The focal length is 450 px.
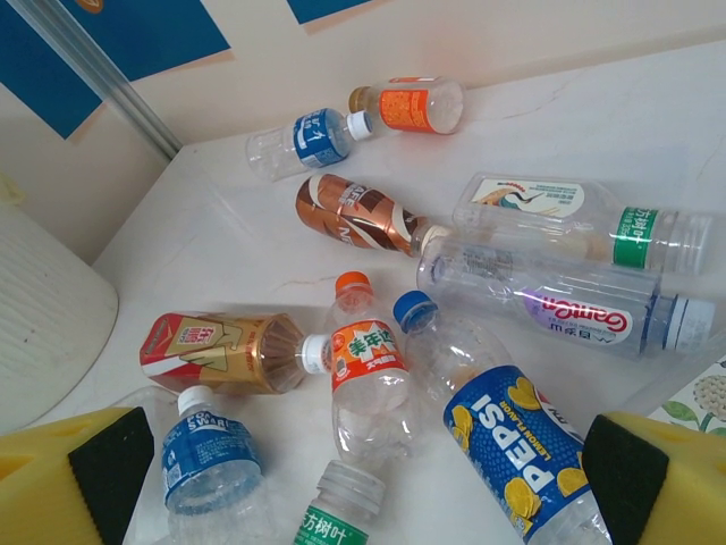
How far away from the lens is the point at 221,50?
24.87 inches

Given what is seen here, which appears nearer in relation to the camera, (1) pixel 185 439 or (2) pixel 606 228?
(2) pixel 606 228

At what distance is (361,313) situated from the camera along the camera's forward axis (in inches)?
13.08

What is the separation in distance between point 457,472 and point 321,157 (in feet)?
1.262

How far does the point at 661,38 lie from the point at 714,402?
15.54 inches

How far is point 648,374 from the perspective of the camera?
0.893 ft

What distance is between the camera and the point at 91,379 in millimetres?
509

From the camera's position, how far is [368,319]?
326 mm

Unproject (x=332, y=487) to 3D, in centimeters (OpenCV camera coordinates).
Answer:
(-1.7, 13.2, 27.2)

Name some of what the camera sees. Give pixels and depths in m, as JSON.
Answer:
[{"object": "Pepsi bottle", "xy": [511, 449], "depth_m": 0.225}]

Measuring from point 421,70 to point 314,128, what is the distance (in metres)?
0.156

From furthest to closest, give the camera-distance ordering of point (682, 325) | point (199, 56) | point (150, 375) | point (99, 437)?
point (199, 56)
point (150, 375)
point (682, 325)
point (99, 437)

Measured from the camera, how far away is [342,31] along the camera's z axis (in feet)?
1.785

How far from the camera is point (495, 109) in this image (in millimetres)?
493

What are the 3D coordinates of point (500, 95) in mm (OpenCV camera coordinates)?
(158, -200, 501)

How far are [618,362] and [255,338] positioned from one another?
0.832 feet

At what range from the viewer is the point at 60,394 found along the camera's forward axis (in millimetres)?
503

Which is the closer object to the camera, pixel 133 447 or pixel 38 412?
pixel 133 447
